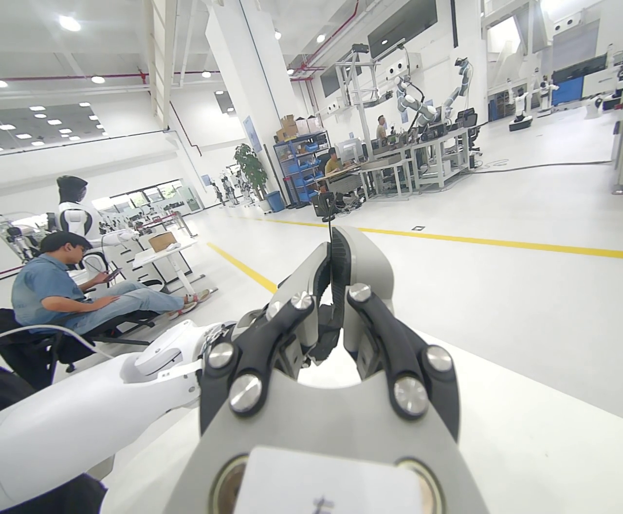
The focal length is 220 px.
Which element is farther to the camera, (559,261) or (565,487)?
(559,261)

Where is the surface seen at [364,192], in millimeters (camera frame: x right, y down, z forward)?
(687, -973, 4371)

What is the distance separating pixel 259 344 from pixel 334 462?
0.124ft

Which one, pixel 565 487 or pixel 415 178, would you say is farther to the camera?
pixel 415 178

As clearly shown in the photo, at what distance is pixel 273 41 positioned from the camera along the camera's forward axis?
4.53m

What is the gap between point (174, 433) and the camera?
0.44m

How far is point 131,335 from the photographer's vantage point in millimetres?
2203

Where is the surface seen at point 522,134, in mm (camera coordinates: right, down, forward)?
(4280, -2366, 4822)

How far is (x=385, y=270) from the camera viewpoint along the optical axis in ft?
0.32

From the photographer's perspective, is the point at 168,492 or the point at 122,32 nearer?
the point at 168,492

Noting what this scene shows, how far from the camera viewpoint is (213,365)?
0.215 ft

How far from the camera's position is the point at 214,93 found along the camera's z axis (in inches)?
267.85

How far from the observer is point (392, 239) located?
254.2cm

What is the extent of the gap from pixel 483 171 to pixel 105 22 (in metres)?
7.50

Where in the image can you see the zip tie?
(331, 209)

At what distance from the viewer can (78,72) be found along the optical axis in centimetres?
474.7

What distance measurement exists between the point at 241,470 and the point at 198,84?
29.436 ft

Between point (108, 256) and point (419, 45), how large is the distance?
7.55m
